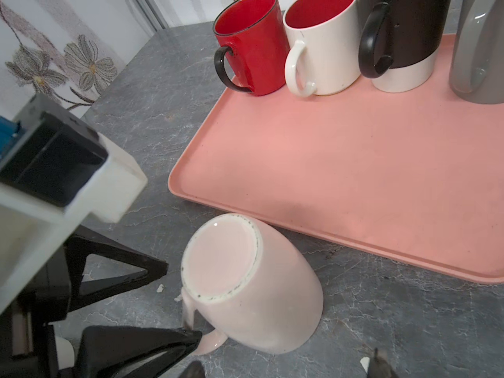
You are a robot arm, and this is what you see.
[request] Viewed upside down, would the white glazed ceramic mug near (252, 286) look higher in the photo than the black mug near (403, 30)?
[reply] Yes.
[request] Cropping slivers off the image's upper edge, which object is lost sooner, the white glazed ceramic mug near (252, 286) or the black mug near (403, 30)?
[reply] The black mug.
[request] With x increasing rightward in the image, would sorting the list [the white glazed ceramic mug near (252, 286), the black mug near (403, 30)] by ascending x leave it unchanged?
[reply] Yes.
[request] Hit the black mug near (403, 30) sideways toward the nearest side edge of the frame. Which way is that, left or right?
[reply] Right.
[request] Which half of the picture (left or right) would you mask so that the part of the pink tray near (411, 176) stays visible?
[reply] Left.
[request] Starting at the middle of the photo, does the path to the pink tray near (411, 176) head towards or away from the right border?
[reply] Towards.
